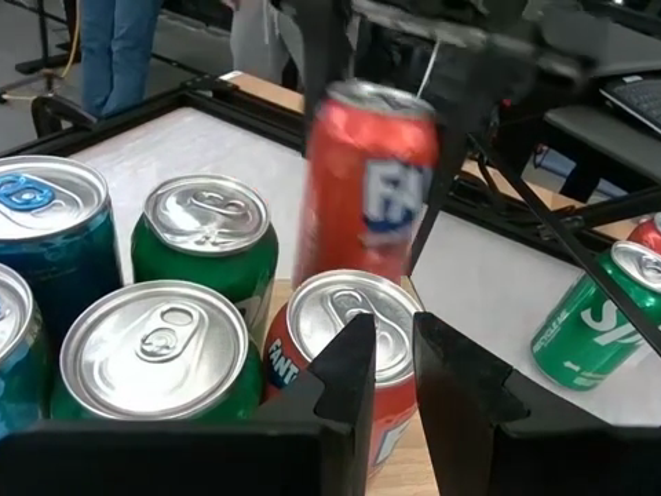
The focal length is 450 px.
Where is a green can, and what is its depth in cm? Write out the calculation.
Location: (203, 236)
Edges: (145, 208), (273, 278)
Apparent size = √((273 − 145)² + (278 − 208)²) = 146 px
Physical size ≈ 6.1 cm
Depth = focal length × physical size ÷ apparent size = 450 × 6.1 ÷ 146 = 18.8 cm
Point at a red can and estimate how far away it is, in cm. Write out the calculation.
Location: (371, 156)
Edges: (308, 181), (424, 194)
Apparent size = √((424 − 308)² + (194 − 181)²) = 117 px
Physical size ≈ 5.5 cm
Depth = focal length × physical size ÷ apparent size = 450 × 5.5 ÷ 117 = 21.2 cm
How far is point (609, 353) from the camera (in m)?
0.340
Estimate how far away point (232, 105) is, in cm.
63.4
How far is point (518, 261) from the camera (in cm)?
50.4
